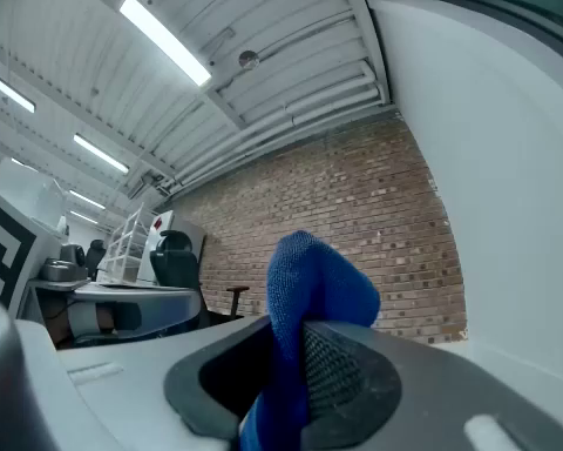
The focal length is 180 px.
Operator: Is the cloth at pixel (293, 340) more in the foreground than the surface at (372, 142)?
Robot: yes
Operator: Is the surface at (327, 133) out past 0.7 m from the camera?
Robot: yes
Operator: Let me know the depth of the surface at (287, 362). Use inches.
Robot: about 3.5 in
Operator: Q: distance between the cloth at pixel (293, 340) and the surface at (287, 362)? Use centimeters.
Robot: about 1.5 cm
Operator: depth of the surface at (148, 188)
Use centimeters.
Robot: about 317.6 cm
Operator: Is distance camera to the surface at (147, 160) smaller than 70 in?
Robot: no
